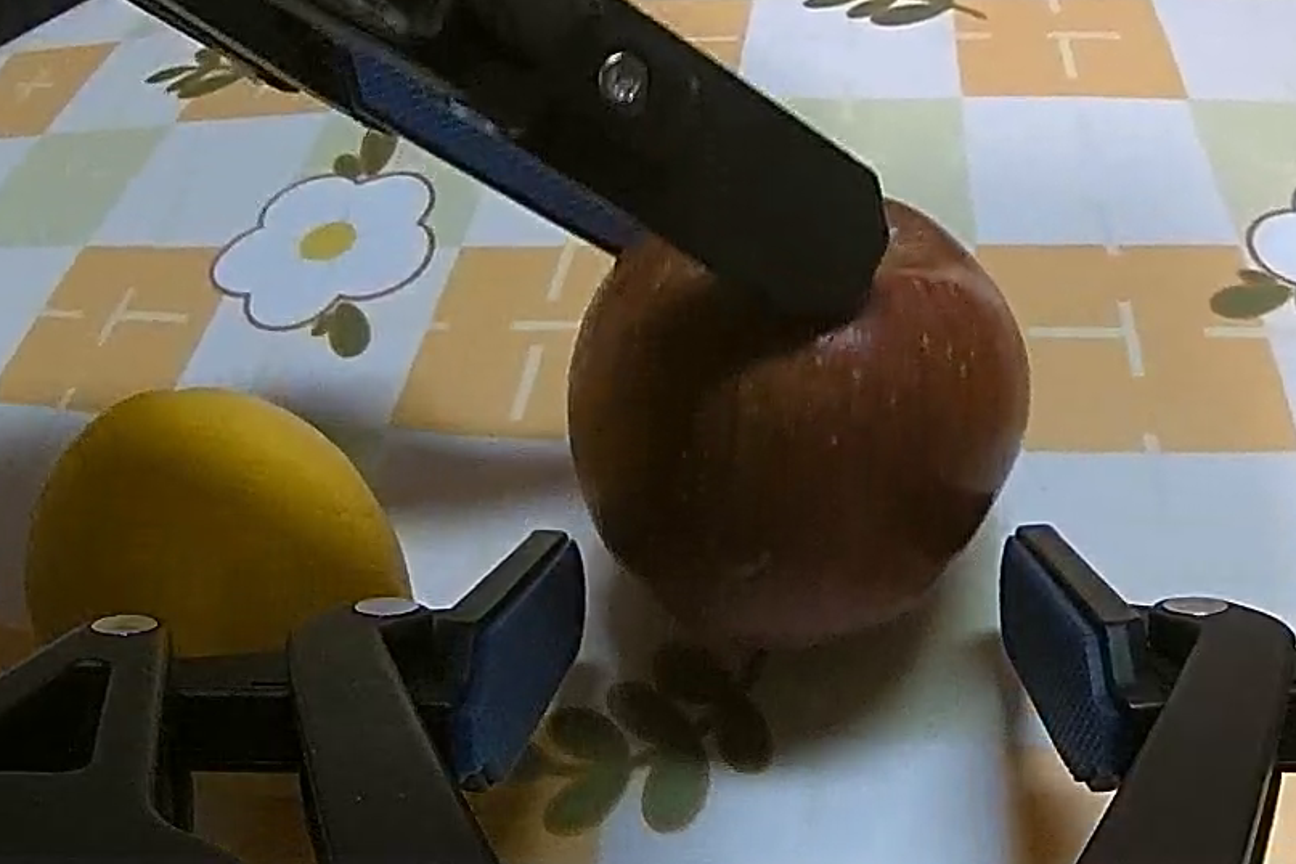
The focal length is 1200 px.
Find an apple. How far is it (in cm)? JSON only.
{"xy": [800, 434], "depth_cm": 12.2}
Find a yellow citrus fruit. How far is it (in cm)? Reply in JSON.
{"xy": [214, 522], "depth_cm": 13.9}
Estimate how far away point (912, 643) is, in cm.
17.2
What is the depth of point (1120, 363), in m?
0.213
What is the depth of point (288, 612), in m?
0.138
